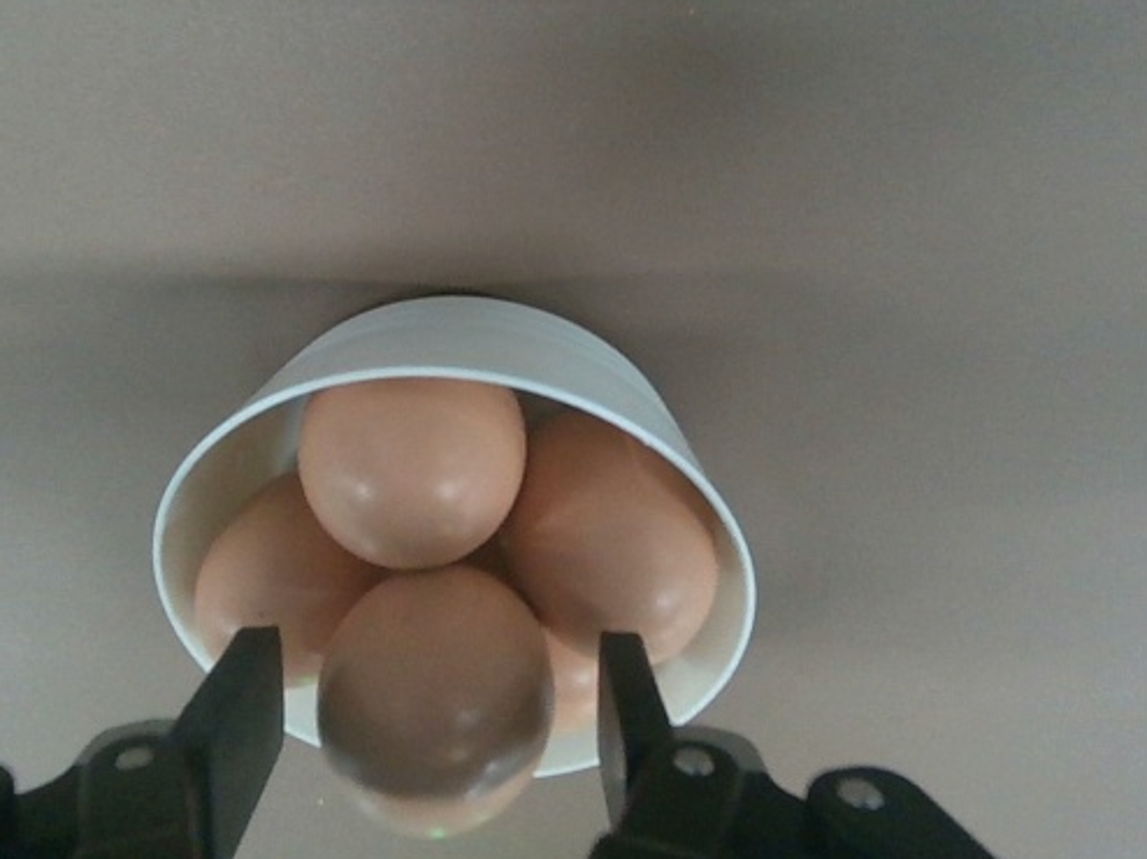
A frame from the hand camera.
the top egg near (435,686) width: 0.042 metres.
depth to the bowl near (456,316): 0.171 metres.
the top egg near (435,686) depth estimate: 0.147 metres.
